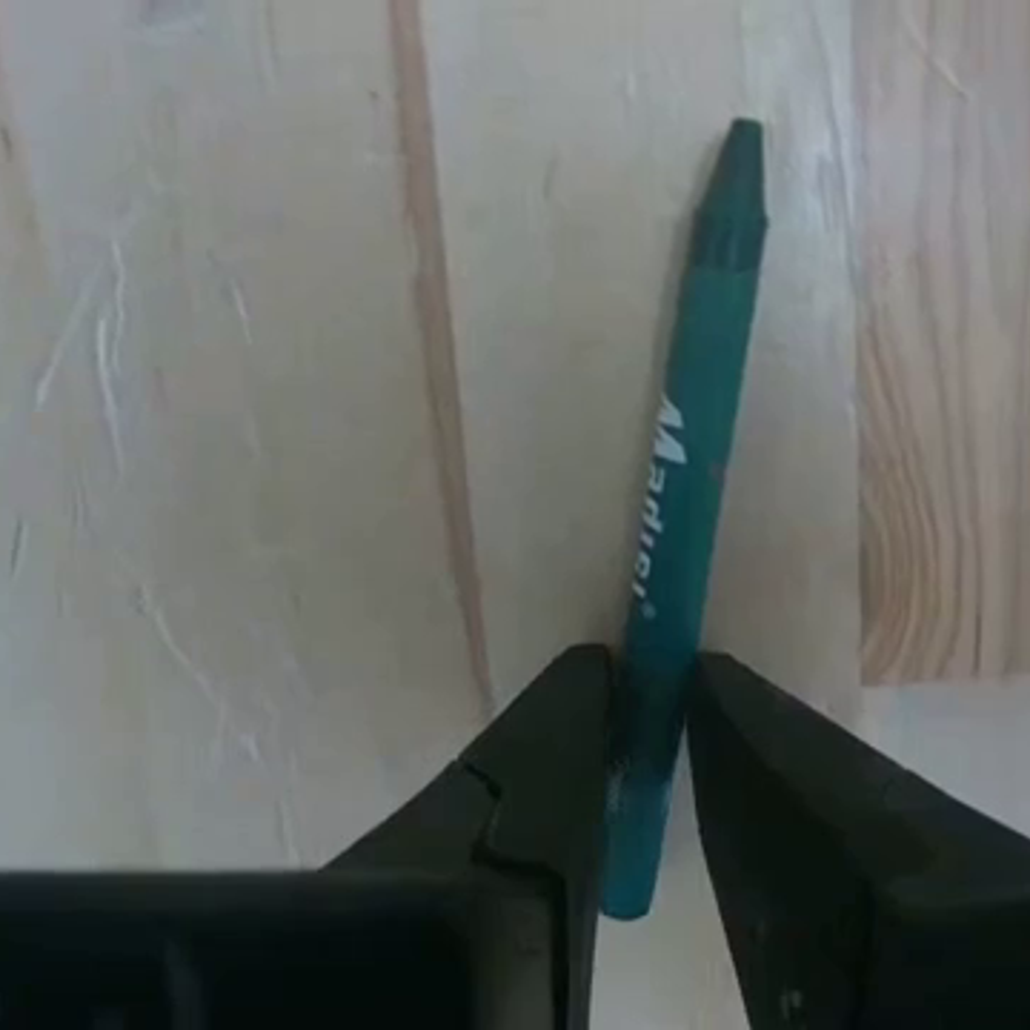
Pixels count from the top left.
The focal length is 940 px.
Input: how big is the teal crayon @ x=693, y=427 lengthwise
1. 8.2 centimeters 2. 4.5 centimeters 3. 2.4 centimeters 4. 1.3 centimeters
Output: 1
